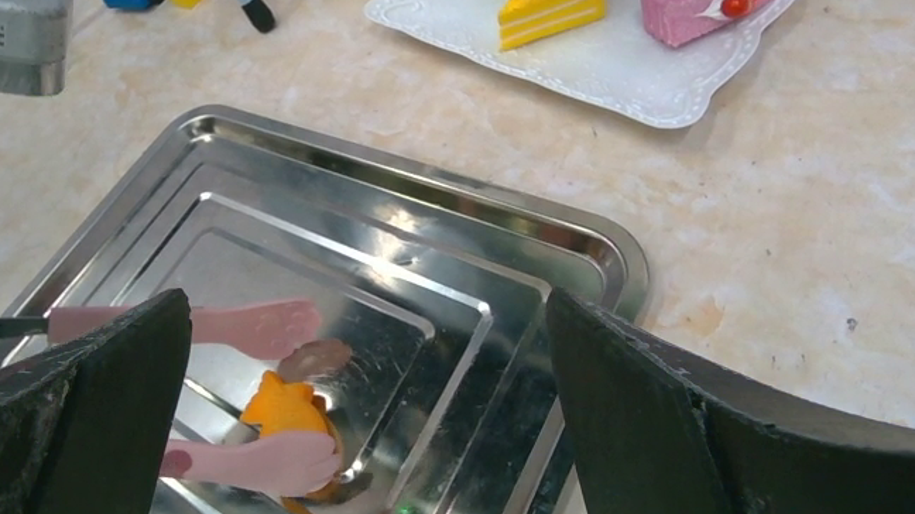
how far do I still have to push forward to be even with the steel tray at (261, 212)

176 millimeters

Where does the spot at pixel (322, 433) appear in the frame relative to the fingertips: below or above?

Below

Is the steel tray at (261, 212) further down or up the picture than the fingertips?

Up

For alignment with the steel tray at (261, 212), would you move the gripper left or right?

Left

